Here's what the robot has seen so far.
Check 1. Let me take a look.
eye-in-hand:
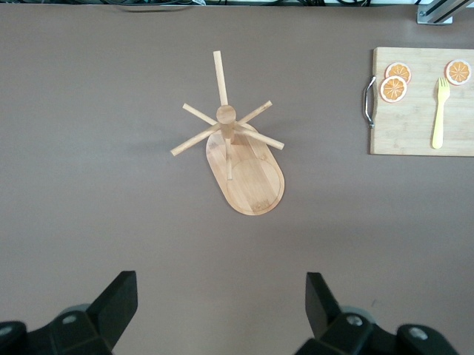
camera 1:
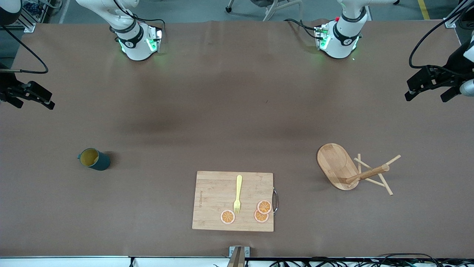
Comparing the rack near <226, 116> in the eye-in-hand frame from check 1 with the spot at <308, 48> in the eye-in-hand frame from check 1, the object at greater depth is the spot at <308, 48> in the eye-in-hand frame from check 1.
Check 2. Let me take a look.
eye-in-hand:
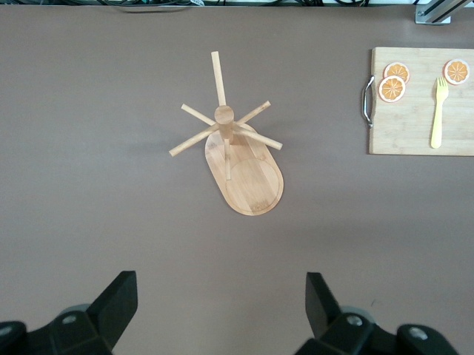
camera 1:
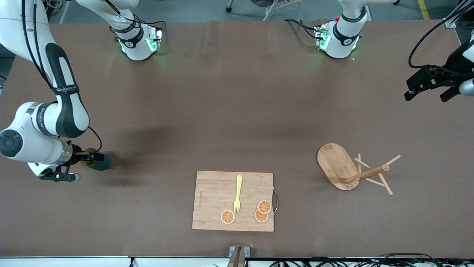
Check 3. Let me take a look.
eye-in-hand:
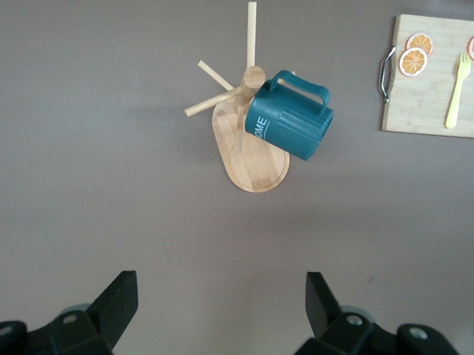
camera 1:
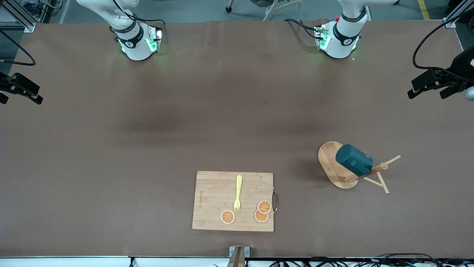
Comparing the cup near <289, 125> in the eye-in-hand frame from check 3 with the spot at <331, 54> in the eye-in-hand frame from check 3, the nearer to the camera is the cup near <289, 125> in the eye-in-hand frame from check 3.
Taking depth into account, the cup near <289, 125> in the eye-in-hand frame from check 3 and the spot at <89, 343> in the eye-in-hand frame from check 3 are 31.5 cm apart.
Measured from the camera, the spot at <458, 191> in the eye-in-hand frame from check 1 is 66.7 cm away.
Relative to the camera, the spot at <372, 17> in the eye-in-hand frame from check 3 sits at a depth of 59.6 cm.
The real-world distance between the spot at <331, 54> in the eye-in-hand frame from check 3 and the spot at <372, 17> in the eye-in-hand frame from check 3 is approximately 11.5 cm.
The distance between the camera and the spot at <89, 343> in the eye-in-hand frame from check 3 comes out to 9.1 cm.
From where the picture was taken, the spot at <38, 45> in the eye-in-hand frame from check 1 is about 62.0 cm away.
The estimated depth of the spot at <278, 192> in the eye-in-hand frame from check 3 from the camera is 63.1 cm.
